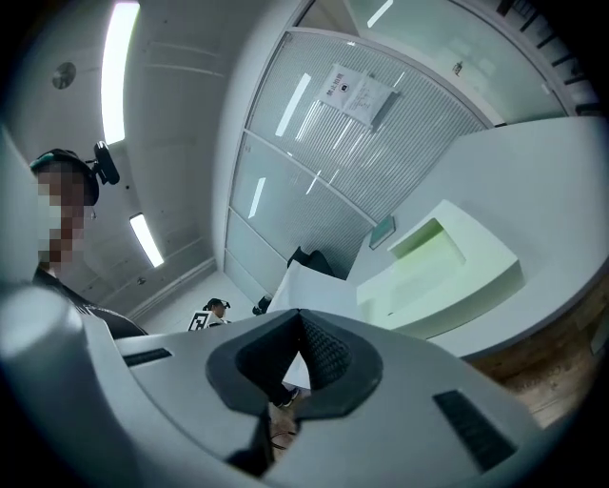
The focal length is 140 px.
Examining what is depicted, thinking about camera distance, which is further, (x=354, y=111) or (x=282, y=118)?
(x=282, y=118)

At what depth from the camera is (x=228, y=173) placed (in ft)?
5.392

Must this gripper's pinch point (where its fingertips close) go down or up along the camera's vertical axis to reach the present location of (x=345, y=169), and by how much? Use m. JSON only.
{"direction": "up", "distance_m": 0.572}

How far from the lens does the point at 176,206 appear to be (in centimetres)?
219.1

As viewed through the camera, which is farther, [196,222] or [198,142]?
[196,222]

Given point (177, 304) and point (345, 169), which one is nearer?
point (345, 169)

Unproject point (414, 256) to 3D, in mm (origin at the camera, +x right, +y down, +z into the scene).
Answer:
(333, 51, 367)

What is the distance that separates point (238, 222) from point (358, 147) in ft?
5.973

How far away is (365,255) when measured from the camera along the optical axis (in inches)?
31.44

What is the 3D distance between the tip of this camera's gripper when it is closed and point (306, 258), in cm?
127.6

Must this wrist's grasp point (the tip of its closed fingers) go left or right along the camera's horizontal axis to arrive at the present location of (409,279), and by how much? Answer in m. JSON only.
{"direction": "right", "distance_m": 0.288}

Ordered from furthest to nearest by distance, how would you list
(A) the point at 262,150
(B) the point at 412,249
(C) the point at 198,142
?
1. (C) the point at 198,142
2. (A) the point at 262,150
3. (B) the point at 412,249

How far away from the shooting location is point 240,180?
161.5 centimetres

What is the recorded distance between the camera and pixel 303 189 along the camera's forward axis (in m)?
1.241

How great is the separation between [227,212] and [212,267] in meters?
2.070

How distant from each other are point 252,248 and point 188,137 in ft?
6.849

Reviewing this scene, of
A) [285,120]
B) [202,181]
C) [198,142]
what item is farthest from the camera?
[202,181]

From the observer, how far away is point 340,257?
4.497 ft

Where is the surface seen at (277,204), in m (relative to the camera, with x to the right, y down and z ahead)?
(-0.274, -0.371, 1.477)

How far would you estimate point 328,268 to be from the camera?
124.7cm

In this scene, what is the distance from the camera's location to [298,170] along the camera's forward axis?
1178 millimetres

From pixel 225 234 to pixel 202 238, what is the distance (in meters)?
1.283

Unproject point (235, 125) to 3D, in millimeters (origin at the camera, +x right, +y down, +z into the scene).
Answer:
(-754, -1272, 1263)

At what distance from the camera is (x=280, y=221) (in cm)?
156.7

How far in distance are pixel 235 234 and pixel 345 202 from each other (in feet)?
6.068

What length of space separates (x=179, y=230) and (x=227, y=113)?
2.524 meters

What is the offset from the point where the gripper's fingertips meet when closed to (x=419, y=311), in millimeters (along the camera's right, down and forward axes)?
(191, 61, 72)
